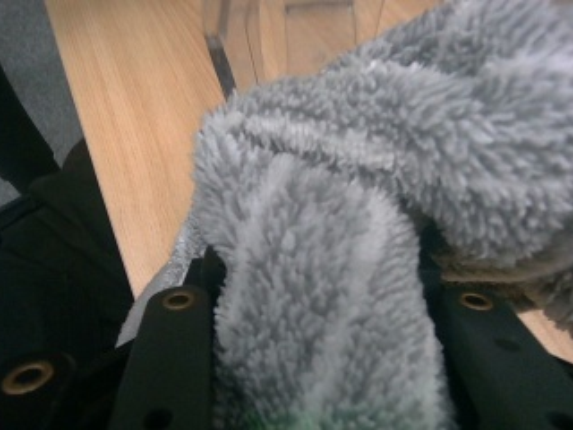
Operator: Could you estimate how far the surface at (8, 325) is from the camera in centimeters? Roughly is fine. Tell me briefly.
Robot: 23 cm, roughly.
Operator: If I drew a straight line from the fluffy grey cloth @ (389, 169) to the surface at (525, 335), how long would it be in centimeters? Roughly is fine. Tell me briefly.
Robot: The distance is about 4 cm.
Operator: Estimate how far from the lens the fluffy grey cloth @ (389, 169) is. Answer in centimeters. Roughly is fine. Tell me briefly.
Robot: Estimated at 8 cm.
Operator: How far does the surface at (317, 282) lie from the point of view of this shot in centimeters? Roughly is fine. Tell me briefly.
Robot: About 7 cm from the camera.
